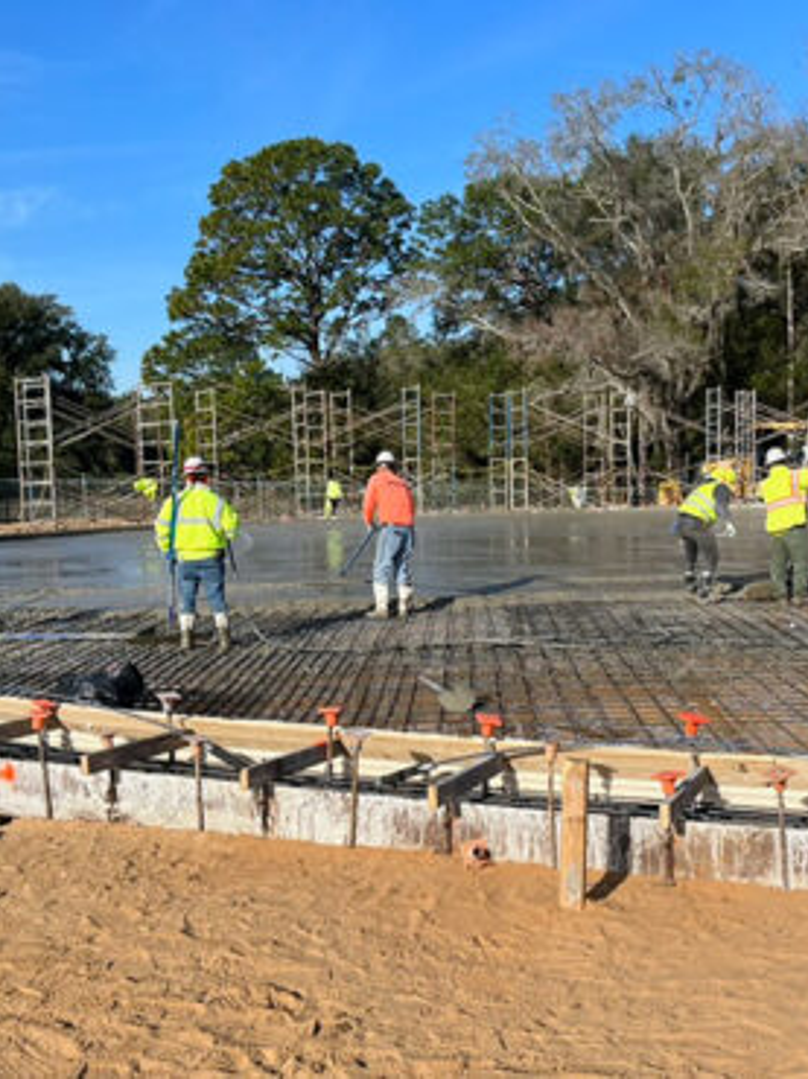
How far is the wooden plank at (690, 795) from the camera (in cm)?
430.9
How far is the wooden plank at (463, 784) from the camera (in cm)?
455.5
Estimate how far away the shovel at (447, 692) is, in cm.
608.6
